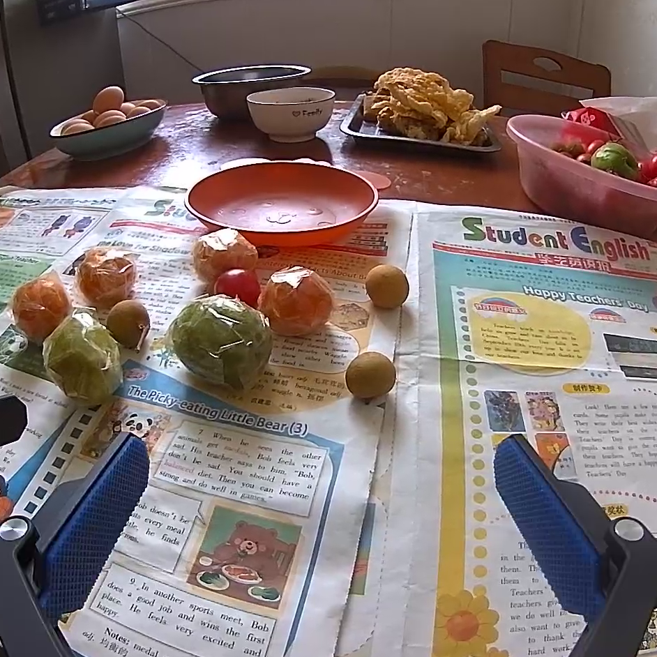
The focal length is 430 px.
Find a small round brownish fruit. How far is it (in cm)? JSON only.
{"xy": [386, 284], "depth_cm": 25.0}
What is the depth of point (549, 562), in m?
0.073
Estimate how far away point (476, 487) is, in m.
0.169
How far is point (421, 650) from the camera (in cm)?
11.8
